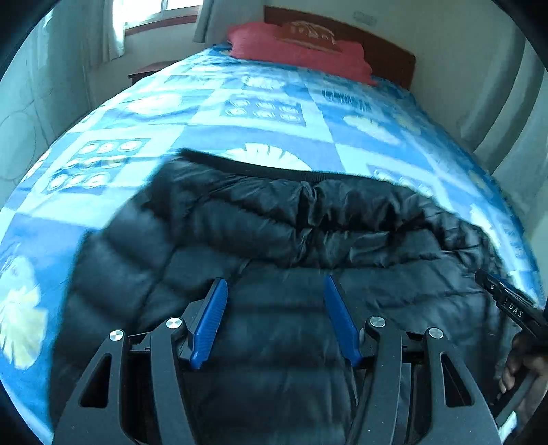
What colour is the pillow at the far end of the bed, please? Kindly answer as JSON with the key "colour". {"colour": "red"}
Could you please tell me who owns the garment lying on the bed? I'm sorry, but the photo doesn't show who owns the garment.
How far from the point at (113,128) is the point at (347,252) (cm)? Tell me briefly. Straight line: 43.6 cm.
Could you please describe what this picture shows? A shiny black garment is spread out on a bed with patterned blue and white bedding and a red pillow at the far end, with black and blue gripper fingers in the foreground.
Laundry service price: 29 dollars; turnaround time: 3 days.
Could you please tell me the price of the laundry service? The laundry service costs 29 dollars.
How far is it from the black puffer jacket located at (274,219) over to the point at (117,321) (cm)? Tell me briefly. Around 13.8 cm, point to point.
